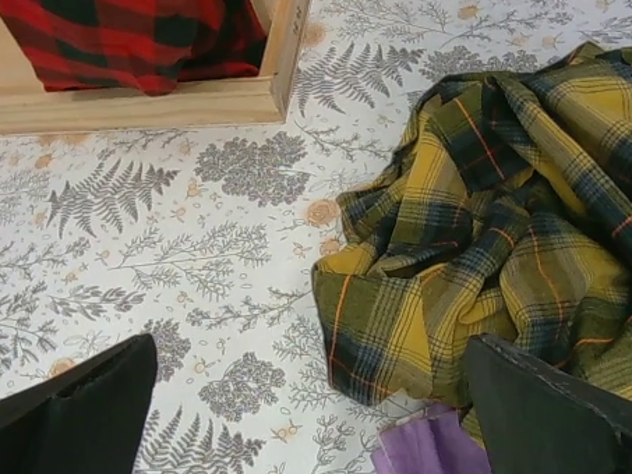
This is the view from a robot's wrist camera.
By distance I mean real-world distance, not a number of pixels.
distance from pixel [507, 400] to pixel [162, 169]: 527 millimeters
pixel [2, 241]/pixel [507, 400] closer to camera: pixel [507, 400]
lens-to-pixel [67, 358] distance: 503 millimeters
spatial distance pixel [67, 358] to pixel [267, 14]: 398 millimeters
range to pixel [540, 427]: 100 millimeters
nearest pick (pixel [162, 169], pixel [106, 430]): pixel [106, 430]
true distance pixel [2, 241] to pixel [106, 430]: 569 millimeters
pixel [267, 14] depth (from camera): 581 millimeters
